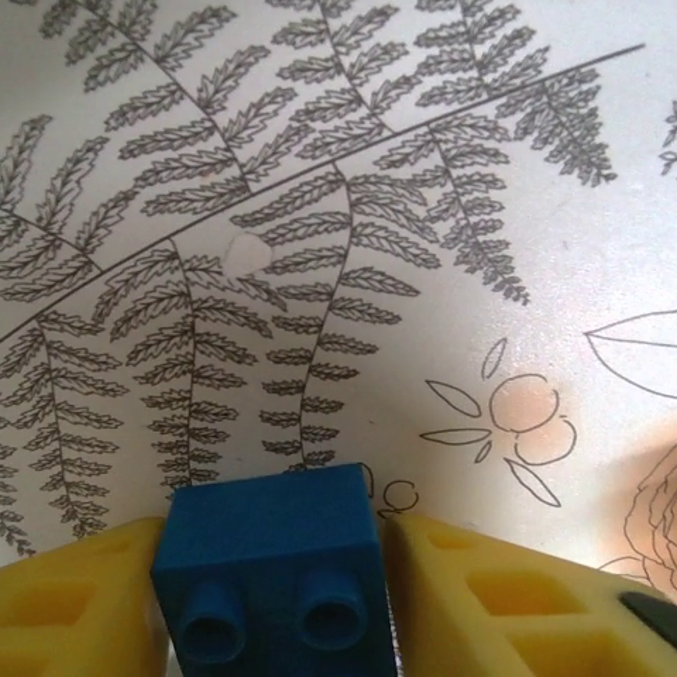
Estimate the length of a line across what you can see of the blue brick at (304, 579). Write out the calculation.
Actual size: about 3.1 cm
Edges: (160, 601), (383, 568)
Size in pixels = sqrt((383 - 160)^2 + (601 - 568)^2) = 225 px
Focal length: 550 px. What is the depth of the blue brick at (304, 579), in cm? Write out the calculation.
Depth = focal length * actual size / size in pixels = 550 * 3.1 / 225 = 7.6 cm
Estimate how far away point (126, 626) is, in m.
0.065
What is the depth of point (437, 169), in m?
0.074
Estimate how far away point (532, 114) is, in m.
0.072
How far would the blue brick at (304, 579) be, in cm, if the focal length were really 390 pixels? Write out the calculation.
Depth = focal length * actual size / size in pixels = 390 * 3.1 / 225 = 5.4 cm
